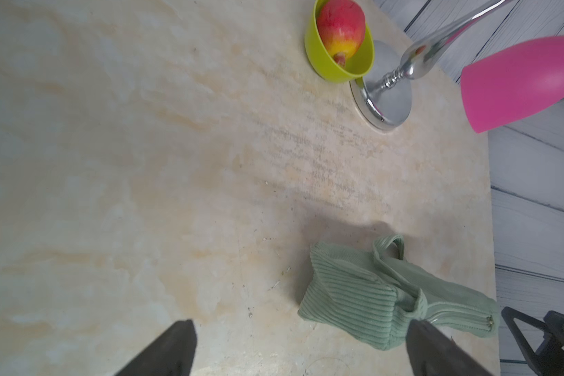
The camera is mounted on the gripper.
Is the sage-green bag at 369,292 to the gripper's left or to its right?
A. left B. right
B
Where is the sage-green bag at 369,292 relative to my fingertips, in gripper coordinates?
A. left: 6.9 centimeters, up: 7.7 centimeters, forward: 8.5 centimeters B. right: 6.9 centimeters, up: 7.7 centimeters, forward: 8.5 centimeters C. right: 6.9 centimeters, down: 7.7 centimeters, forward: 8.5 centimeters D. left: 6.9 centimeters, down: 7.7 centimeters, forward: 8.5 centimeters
C
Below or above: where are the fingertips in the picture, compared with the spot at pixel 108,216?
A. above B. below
B
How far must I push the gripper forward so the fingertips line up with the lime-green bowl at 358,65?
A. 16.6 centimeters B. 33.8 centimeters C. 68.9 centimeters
B
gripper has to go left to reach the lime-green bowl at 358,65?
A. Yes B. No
B
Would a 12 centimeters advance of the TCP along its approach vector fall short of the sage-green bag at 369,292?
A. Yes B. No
B
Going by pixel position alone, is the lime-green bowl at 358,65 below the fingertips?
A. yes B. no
B
